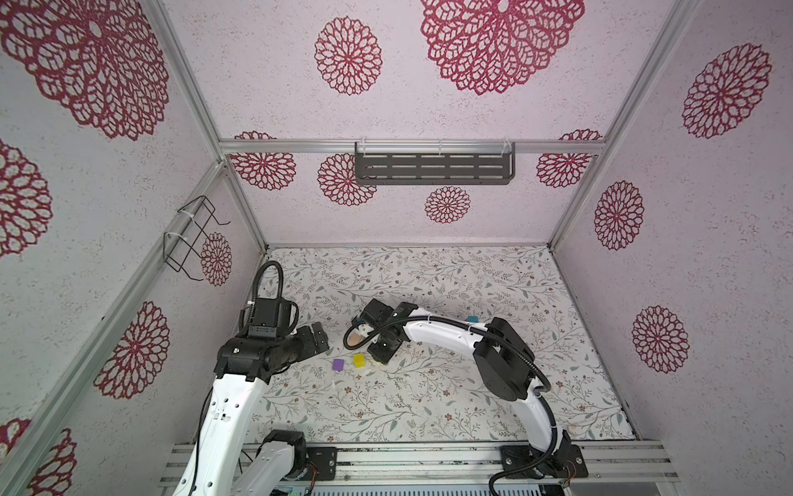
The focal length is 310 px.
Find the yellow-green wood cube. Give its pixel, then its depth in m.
(359, 361), 0.919 m
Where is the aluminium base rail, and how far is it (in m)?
(333, 464), 0.747 m
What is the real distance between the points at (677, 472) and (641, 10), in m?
1.104
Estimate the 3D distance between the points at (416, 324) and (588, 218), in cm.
82.5
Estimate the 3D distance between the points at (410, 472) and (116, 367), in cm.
68.0
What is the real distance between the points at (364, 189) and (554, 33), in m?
0.669
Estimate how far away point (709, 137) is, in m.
0.665
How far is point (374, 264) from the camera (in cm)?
118.0
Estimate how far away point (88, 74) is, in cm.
56.3
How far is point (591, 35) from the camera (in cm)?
75.3
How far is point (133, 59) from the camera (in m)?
0.659
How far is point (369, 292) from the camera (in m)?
1.097
